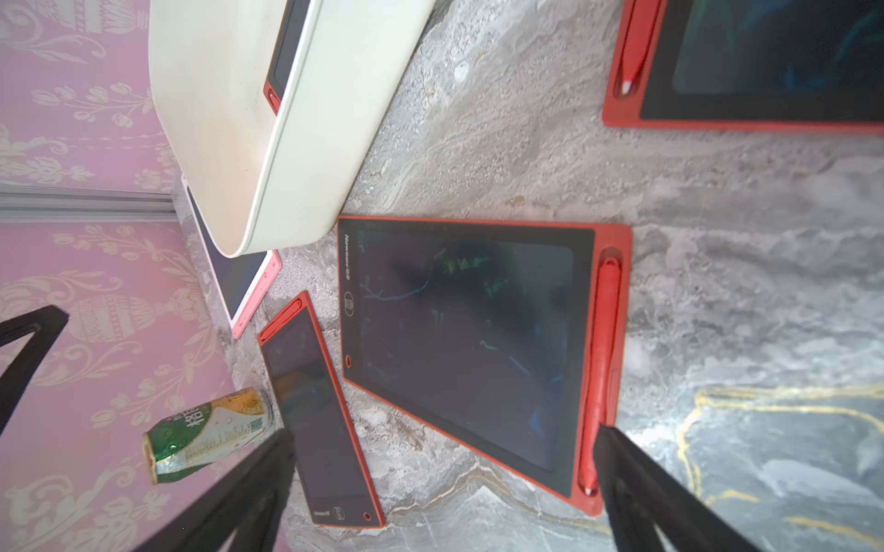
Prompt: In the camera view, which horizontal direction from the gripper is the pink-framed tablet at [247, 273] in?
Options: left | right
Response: left

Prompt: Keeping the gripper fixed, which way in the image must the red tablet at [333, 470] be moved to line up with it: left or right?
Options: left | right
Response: right

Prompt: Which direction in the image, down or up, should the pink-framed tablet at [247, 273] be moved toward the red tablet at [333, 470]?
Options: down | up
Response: down

